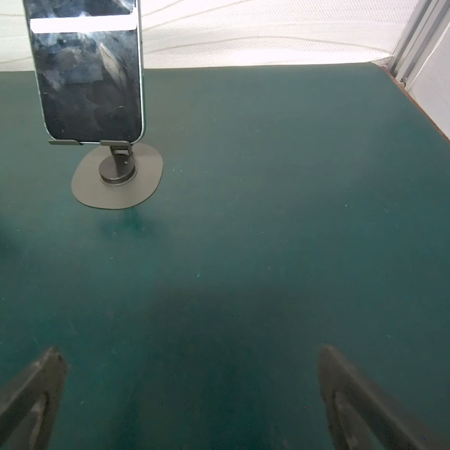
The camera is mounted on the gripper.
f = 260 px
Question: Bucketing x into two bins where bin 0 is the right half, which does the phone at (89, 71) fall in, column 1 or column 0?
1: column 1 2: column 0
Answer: 1

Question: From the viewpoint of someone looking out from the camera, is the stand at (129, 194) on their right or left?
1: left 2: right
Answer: 1

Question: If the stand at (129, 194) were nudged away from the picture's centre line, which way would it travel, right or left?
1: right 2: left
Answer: 2

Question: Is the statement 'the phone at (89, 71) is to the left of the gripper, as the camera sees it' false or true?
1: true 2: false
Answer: 1

